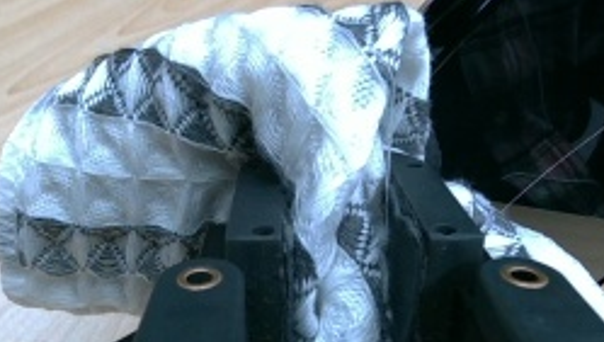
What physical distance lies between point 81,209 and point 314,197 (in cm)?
4.8

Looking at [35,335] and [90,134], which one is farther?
[35,335]

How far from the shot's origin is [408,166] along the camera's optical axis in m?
0.098

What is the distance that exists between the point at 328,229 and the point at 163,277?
2.8 centimetres

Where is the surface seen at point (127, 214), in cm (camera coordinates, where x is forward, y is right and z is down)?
(10.3, -3.4, 0.9)

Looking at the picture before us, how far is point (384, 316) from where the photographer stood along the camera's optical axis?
0.090 m

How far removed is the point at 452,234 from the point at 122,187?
6.2cm

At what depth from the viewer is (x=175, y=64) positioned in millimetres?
95

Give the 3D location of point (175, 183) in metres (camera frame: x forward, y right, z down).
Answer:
(0.101, -0.024, 0.002)

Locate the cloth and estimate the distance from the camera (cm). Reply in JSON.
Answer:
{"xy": [183, 149], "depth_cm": 9.8}

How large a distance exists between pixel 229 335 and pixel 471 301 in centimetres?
3.7

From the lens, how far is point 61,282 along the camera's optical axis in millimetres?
110

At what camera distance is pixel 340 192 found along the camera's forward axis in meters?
0.086

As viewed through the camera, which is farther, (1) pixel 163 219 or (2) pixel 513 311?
(1) pixel 163 219

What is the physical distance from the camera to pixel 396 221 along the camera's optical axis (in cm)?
9.0

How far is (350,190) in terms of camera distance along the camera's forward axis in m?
0.087

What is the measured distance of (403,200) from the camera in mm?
89

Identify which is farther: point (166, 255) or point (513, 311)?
point (166, 255)
